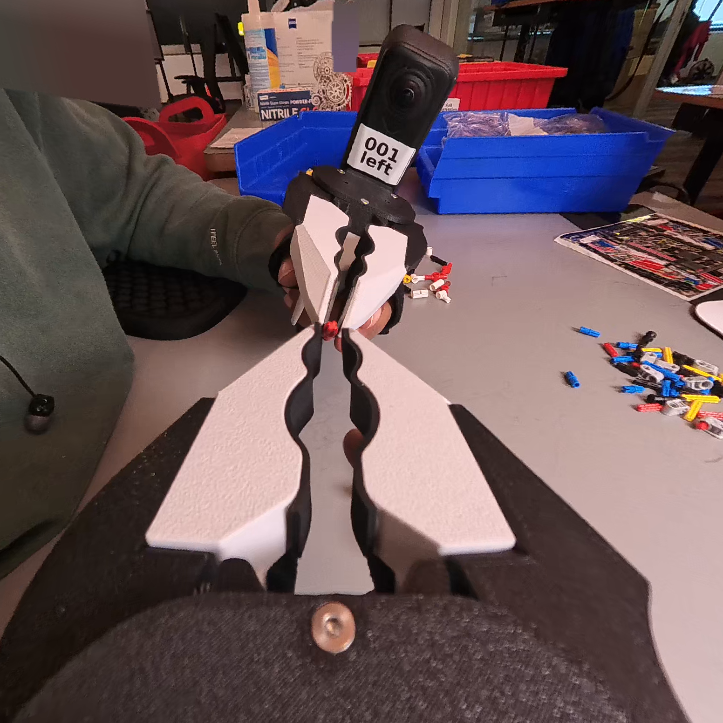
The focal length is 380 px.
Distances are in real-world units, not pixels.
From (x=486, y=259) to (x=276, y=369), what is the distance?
412 mm

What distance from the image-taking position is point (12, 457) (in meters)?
0.192

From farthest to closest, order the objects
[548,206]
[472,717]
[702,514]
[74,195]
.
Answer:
1. [548,206]
2. [74,195]
3. [702,514]
4. [472,717]

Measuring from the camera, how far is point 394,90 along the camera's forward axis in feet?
0.720

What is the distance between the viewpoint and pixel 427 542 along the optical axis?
0.065 metres

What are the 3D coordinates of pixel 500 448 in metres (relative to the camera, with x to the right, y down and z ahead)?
(0.030, 0.019, 0.084)

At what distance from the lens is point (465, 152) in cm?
50.4

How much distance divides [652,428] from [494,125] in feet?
1.897

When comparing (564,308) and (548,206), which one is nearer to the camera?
(564,308)

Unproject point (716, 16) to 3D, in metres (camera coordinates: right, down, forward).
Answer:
(4.053, -3.971, 4.665)

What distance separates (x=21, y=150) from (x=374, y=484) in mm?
327

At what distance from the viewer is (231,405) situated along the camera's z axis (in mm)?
92

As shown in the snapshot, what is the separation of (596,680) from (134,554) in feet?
0.219

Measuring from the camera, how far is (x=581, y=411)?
0.912 ft

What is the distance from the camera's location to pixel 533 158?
51.0cm

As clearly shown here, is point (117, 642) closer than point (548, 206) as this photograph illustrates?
Yes

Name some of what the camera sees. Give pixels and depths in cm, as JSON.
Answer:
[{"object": "red pin", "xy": [329, 329], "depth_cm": 14.7}, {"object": "instruction sheet", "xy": [667, 253], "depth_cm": 47.1}]

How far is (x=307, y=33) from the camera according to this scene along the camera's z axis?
1.021 m
